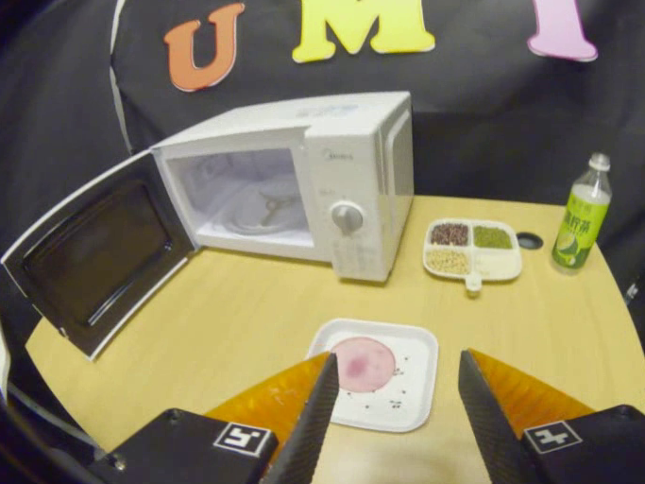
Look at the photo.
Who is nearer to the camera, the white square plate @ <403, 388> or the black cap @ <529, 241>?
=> the white square plate
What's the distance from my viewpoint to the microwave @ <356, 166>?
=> approximately 32.1 cm
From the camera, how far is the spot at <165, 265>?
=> approximately 52.7 cm
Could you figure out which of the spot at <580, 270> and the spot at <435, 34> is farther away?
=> the spot at <435, 34>
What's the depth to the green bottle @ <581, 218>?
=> approximately 29.8 cm
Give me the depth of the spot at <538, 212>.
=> approximately 52.0 cm
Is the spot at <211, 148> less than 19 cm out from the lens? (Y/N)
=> N
